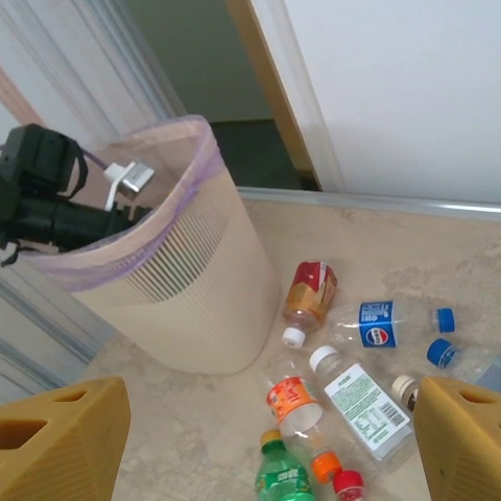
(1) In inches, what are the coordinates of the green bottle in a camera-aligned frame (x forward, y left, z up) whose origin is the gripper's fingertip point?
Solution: (13.2, -0.5, -8.3)
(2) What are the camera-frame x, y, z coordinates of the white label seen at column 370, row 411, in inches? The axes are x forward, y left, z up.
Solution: (18.0, -4.4, -7.2)
